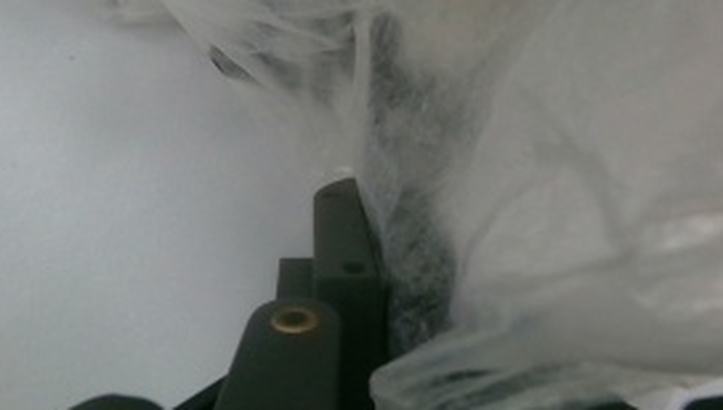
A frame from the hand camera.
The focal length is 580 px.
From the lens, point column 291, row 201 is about 11 centimeters away.
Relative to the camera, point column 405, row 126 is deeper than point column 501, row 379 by 4 centimeters.
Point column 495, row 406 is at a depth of 7 centimeters.
